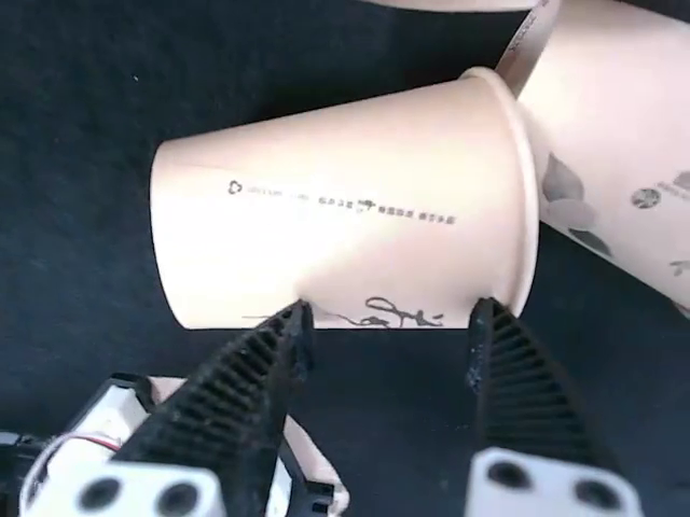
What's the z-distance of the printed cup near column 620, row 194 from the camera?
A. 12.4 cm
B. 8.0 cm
A

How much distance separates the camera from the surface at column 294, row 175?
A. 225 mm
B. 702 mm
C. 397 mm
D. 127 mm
D

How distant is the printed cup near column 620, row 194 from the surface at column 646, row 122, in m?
0.018 m.

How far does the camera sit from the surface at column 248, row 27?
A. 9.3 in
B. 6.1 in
B

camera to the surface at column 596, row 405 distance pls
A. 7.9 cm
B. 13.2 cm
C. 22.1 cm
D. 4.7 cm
C

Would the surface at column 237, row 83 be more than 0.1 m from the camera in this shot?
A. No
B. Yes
B

